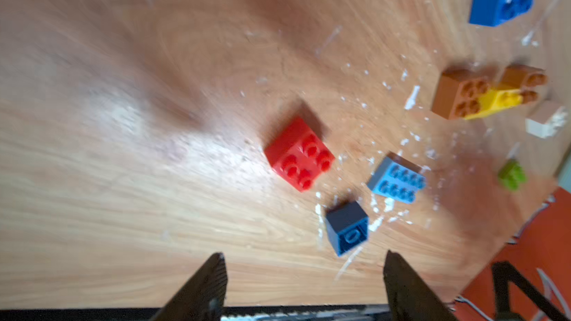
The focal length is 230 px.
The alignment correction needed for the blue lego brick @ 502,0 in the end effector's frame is one hundred thirty-three millimetres to the right and ninety-two millimetres up.
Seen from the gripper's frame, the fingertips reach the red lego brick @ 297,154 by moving three millimetres to the left, sixteen millimetres up and fifty-three millimetres forward.
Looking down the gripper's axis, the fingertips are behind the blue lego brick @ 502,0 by one hundred twelve millimetres.
